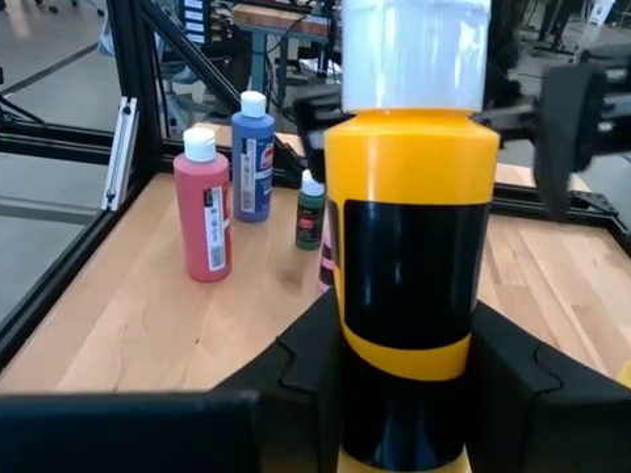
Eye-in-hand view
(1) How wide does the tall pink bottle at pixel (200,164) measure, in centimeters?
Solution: 4.7 centimeters.
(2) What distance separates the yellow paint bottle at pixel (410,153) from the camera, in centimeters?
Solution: 6.8 centimeters.
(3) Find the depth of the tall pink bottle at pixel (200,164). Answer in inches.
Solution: 15.5 inches.
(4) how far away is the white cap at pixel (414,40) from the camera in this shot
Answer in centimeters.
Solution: 6.8 centimeters.
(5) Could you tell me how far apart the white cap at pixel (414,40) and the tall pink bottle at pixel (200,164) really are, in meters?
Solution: 0.361 meters.
